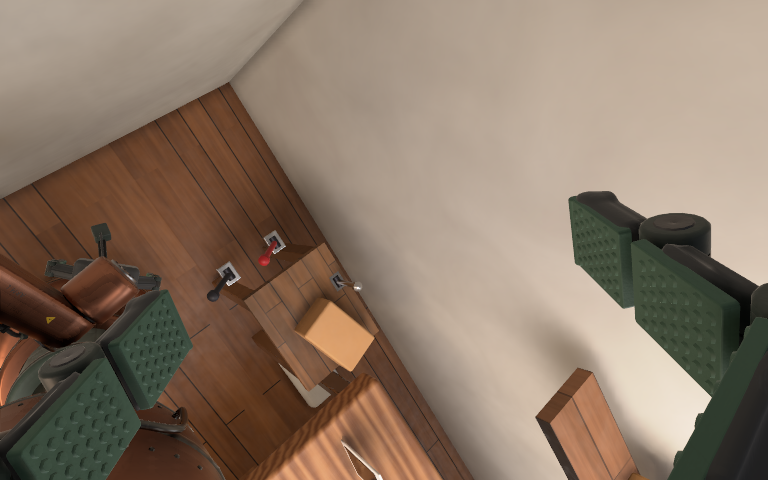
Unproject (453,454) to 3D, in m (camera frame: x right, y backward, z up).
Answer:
(0.362, -2.558, -1.116)

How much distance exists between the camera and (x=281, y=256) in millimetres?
1844

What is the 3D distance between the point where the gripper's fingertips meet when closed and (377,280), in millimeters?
1810

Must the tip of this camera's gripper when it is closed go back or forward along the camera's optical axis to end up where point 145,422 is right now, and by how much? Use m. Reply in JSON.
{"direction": "forward", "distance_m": 0.426}

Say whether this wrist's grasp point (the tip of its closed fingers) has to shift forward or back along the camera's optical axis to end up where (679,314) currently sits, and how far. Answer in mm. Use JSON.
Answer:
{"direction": "back", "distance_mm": 63}

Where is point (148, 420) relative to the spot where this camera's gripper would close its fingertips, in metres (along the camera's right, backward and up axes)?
(-0.314, -0.494, -0.232)

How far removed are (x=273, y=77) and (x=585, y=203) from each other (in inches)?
62.81

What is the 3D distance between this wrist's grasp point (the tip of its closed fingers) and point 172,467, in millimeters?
520

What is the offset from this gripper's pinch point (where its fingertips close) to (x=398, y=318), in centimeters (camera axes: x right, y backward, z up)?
(6.5, -188.0, -31.5)

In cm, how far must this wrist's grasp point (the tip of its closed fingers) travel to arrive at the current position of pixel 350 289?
143.4

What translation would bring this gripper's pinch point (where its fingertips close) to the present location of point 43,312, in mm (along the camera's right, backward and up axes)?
(-433, -462, -81)

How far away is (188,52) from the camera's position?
3.507 feet

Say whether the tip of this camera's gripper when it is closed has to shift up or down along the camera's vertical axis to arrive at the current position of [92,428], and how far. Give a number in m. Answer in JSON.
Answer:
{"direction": "down", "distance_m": 0.035}

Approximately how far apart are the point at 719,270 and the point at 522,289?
1.164 metres

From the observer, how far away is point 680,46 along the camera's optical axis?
63.2 cm

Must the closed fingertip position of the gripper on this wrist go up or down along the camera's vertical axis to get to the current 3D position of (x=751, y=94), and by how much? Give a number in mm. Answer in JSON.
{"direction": "up", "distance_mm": 191}

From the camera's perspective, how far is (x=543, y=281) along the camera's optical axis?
45.05 inches

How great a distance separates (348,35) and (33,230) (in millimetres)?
1266

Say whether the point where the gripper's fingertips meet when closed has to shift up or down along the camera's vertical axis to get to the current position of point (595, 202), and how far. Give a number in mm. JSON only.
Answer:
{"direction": "up", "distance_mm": 24}

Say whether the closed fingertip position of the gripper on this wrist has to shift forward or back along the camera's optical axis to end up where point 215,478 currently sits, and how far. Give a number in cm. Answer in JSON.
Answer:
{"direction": "forward", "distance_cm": 45.4}
